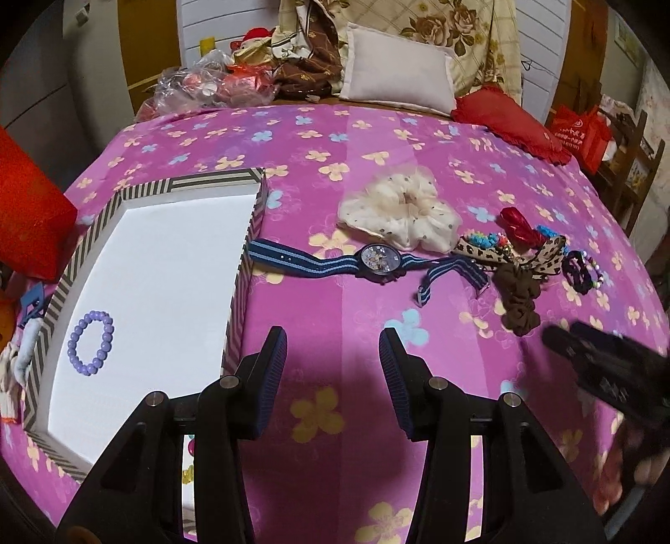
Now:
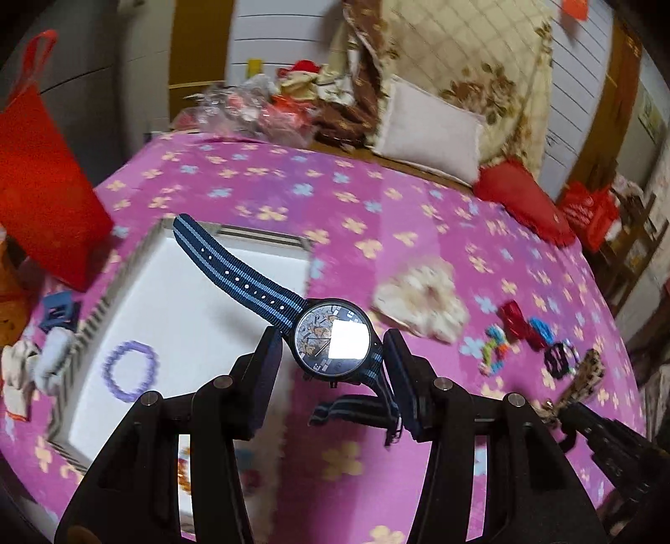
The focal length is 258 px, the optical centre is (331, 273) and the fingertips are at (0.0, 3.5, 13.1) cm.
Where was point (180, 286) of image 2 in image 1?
[137, 248]
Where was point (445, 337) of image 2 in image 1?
[433, 244]
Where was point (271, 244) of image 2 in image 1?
[223, 185]
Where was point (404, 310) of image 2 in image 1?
[376, 218]
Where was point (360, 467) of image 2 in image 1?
[339, 422]
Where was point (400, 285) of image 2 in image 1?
[369, 195]
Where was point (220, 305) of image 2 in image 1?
[178, 255]
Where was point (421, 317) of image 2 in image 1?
[399, 225]
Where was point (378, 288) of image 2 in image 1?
[344, 204]
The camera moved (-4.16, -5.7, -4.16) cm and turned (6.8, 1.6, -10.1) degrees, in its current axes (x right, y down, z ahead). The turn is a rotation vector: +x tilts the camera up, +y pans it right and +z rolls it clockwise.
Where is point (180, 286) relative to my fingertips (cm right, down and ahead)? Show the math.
Match in image 1: (137, 248)
Lens distortion: too large to triangulate
Depth ≈ 27.3 cm
Right of the camera ≈ -18.3 cm
Down from the camera ≈ 1.6 cm
From the fingertips = (right, down, depth) - fingertips = (-18.3, 1.6, 27.3) - (0.0, 3.5, 13.1) = (-18.3, -1.9, 14.2) cm
Would the fingertips close on that exact spot? no
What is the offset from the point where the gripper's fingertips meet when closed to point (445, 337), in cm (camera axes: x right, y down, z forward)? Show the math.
Match in image 1: (433, 244)
Lens distortion: too large to triangulate
Depth ≈ 27.4 cm
Right of the camera ≈ 13.3 cm
Down from the camera ≈ 7.4 cm
From the fingertips = (right, down, depth) - fingertips = (13.3, 7.4, 27.4) - (0.0, 3.5, 13.1) = (13.3, 3.9, 14.3) cm
Would the fingertips close on that exact spot? no
